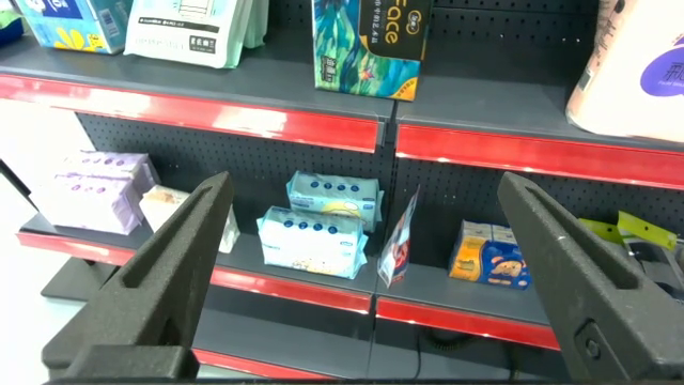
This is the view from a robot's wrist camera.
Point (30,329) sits 1.299 meters from the camera.
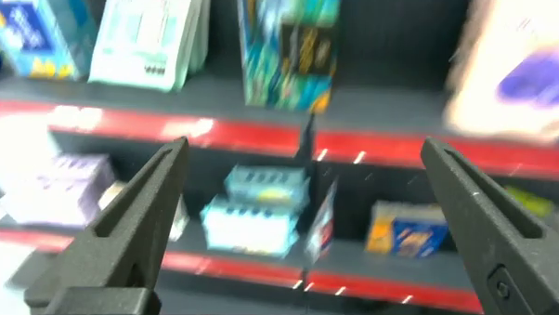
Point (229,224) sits 0.721 meters from the camera.
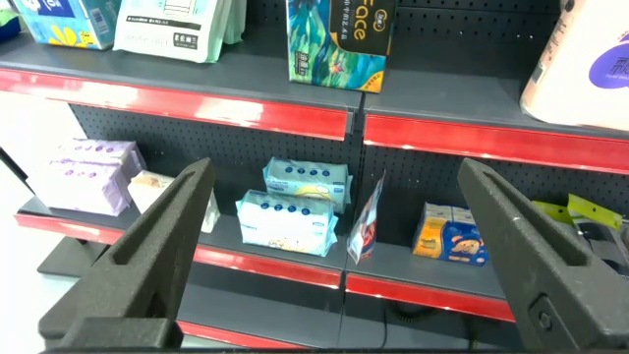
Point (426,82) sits 0.488 meters from the camera.
